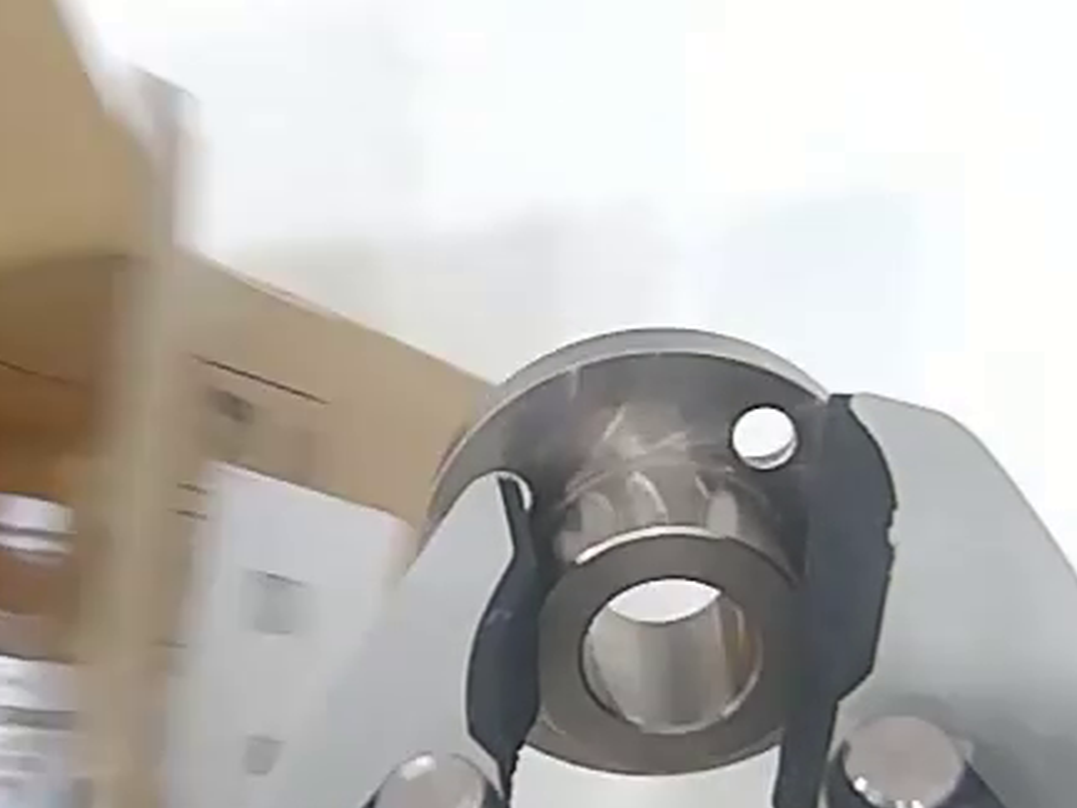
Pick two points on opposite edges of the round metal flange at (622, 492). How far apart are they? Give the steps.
Actual size: about 4.8 cm
Endpoints: (590, 766), (641, 333)
Size in pixels = sqrt((641 - 590)^2 + (766 - 333)^2) = 436 px
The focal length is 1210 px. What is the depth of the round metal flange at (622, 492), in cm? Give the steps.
Distance from the camera = focal length * actual size / size in pixels = 1210 * 4.8 / 436 = 13.3 cm
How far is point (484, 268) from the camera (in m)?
0.448
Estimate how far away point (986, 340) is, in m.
0.358
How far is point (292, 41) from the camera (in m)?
0.513
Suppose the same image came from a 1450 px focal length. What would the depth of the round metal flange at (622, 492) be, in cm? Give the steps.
Distance from the camera = focal length * actual size / size in pixels = 1450 * 4.8 / 436 = 16.0 cm
